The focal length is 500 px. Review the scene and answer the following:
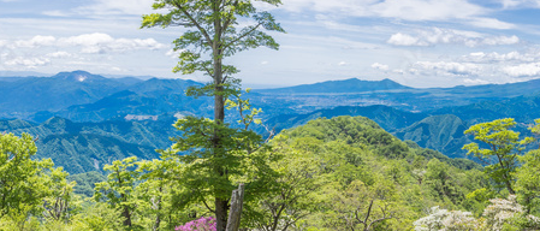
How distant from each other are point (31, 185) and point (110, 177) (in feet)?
42.4

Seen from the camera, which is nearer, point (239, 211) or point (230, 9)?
point (239, 211)

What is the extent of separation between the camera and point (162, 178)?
700 inches

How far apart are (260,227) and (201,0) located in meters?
8.44

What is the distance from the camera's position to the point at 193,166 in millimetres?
16779

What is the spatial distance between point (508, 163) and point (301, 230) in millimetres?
15877

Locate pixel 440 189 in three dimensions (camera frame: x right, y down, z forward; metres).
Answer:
(20.16, 8.84, 57.73)

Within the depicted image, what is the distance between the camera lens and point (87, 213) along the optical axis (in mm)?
37024

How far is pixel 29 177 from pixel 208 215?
32.1 ft

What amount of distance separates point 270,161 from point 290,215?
8.31ft

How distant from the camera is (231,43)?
59.8 feet

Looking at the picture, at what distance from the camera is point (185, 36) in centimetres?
1832

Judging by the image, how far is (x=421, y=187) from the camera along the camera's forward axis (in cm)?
5536

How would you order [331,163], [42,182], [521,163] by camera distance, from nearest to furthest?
[42,182], [521,163], [331,163]

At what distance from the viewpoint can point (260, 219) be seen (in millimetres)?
16984

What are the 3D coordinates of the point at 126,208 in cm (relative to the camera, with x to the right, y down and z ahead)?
(-1077, 711, 3714)

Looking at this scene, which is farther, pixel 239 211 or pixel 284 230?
pixel 284 230

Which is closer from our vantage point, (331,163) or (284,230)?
(284,230)

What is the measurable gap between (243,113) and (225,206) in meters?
5.13

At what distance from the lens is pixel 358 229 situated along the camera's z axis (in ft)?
61.1

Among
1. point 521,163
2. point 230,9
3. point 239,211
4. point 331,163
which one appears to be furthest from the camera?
point 331,163

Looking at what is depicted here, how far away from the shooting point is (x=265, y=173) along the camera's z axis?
648 inches

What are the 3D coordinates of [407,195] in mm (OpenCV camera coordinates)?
(10998, 6483, 39206)
